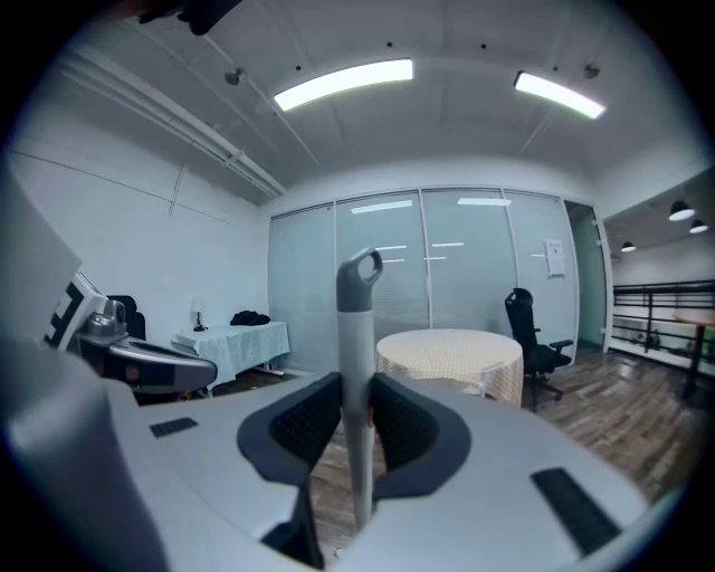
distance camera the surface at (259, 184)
~1931 mm
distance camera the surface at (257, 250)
~2300 mm
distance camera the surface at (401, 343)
~1200 mm
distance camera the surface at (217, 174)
~1614 mm
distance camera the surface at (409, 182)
~1856 mm
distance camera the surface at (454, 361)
~777 mm
